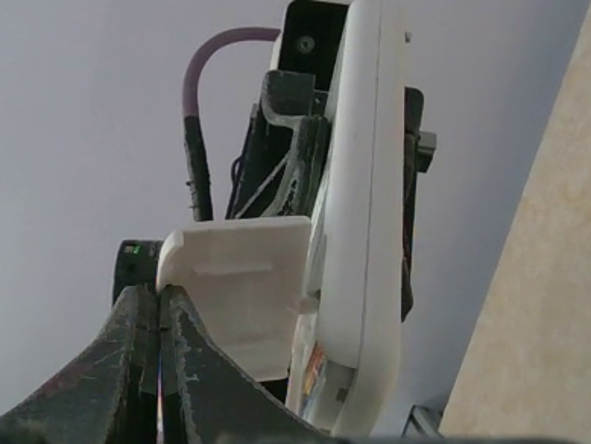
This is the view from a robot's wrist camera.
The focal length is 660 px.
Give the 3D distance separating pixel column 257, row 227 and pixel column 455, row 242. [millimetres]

655 mm

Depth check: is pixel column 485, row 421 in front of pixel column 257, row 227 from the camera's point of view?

Nope

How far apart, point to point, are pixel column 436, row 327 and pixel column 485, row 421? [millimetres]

144 mm

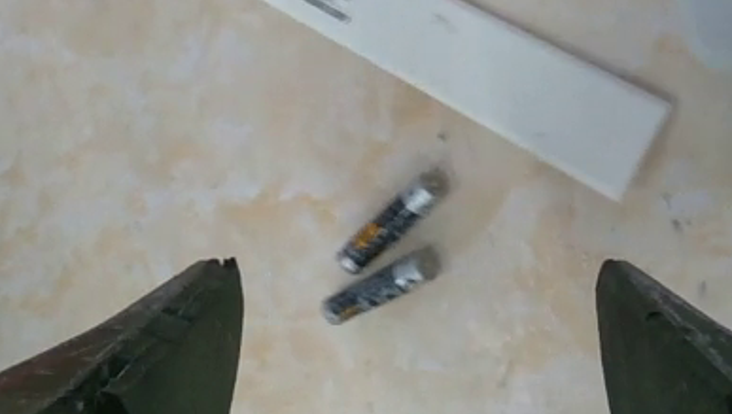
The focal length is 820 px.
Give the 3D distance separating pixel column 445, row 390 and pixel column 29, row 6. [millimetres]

242 mm

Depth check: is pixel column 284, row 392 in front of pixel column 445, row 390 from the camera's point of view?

Nope

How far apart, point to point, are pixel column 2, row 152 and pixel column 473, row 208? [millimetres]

241 mm

